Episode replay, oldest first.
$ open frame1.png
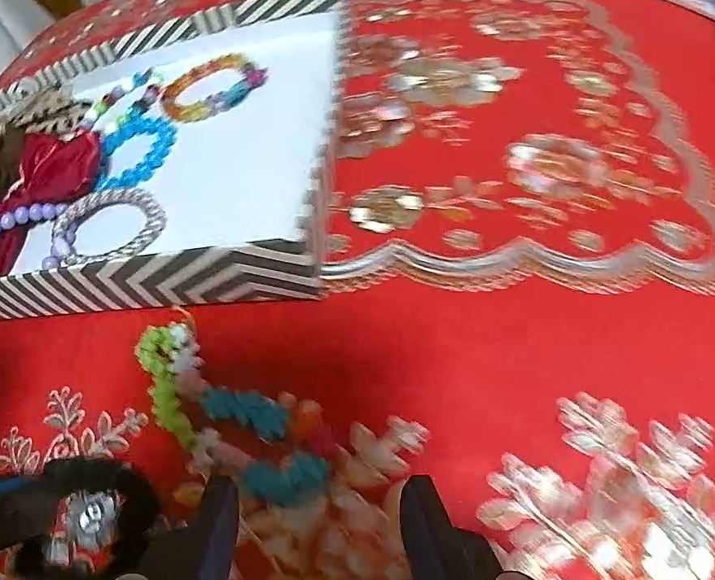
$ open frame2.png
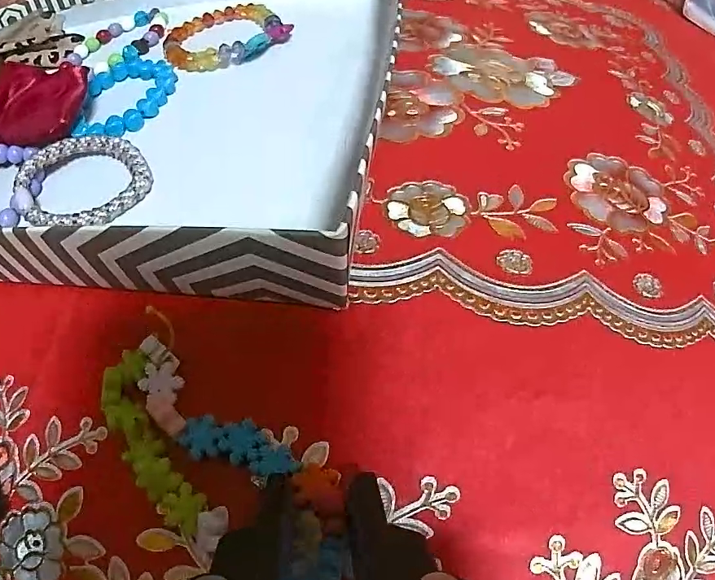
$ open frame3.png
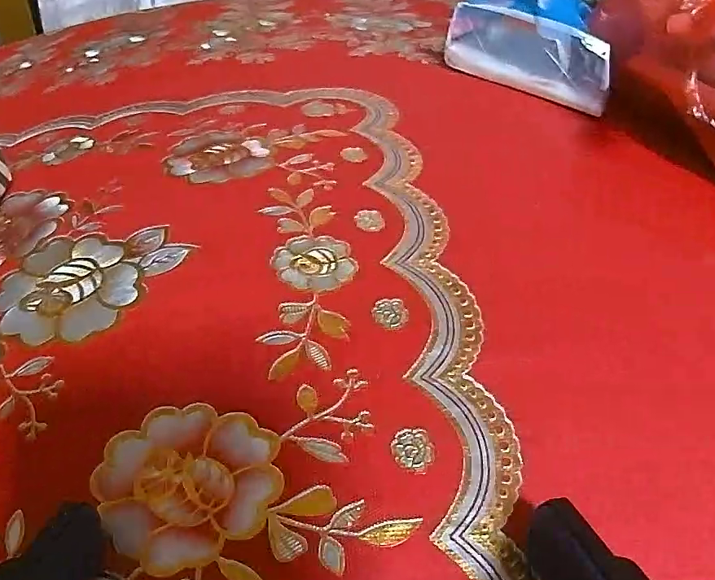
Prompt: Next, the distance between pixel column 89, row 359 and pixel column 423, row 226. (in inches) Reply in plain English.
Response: The vector from pixel column 89, row 359 to pixel column 423, row 226 has a length of 4.8 inches.

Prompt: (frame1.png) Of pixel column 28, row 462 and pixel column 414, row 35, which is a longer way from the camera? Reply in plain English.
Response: When pixel column 28, row 462 and pixel column 414, row 35 are compared by camera distance, the farther is pixel column 414, row 35.

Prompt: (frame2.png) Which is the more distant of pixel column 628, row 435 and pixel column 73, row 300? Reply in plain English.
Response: Checking pixel column 628, row 435 against pixel column 73, row 300, the farther from the camera turns out to be pixel column 73, row 300.

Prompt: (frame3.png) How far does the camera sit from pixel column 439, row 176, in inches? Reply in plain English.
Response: Measured from the camera, pixel column 439, row 176 is 8.1 inches away.

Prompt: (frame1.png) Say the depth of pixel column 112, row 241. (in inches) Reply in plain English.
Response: Looking through the camera, pixel column 112, row 241 is about 9.0 inches away.

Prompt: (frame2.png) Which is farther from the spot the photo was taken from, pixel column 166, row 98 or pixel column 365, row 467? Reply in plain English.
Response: Of the two, pixel column 166, row 98 and pixel column 365, row 467, the farther is pixel column 166, row 98.

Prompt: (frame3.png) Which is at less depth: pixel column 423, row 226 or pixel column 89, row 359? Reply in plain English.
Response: Comparing pixel column 423, row 226 and pixel column 89, row 359, the smaller distance from the camera belongs to pixel column 89, row 359.

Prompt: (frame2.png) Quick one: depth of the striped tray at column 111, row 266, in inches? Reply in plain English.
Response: The camera sees the striped tray at column 111, row 266 at a depth of 5.6 inches.

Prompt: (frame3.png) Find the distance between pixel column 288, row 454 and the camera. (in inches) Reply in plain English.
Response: The camera is separated from pixel column 288, row 454 by 4.7 inches.

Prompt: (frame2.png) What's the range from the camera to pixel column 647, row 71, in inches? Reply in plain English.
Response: The camera is separated from pixel column 647, row 71 by 9.6 inches.

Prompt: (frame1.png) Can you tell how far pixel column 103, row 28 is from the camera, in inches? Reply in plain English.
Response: Seen from the camera, pixel column 103, row 28 lies at a depth of 18.0 inches.

